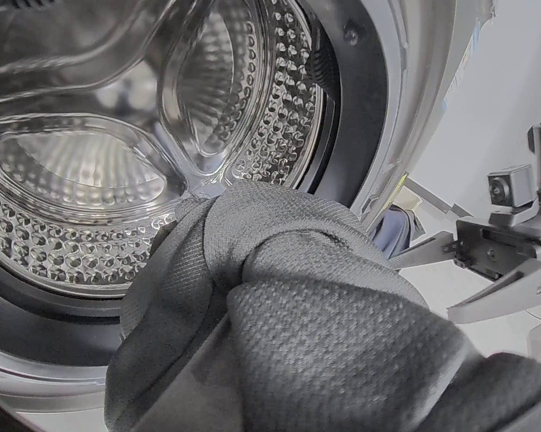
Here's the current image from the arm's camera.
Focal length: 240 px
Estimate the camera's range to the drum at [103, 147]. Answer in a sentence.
The scene depth at the drum at [103, 147] is 12.3 inches.
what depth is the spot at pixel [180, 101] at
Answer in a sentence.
In this image, the depth of the spot at pixel [180, 101] is roughly 12.9 inches.
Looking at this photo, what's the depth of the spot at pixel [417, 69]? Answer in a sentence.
The estimated depth of the spot at pixel [417, 69] from the camera is 5.7 inches.
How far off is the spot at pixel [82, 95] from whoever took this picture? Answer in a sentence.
The spot at pixel [82, 95] has a depth from the camera of 9.2 inches.
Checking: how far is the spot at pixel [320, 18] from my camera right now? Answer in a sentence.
Measured from the camera, the spot at pixel [320, 18] is 4.1 inches away.
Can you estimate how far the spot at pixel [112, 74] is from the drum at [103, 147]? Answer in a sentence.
Going straight from the drum at [103, 147] to the spot at pixel [112, 74] covers 4.8 inches.
